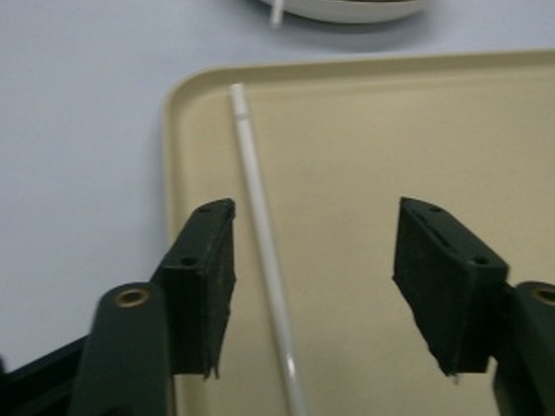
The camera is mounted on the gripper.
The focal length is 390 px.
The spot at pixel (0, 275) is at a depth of 14.5cm.
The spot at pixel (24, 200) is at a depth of 16.7cm.
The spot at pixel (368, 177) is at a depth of 18.7cm.
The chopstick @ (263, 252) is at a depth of 15.5cm.
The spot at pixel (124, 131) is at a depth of 19.8cm.
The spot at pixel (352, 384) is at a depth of 13.0cm.
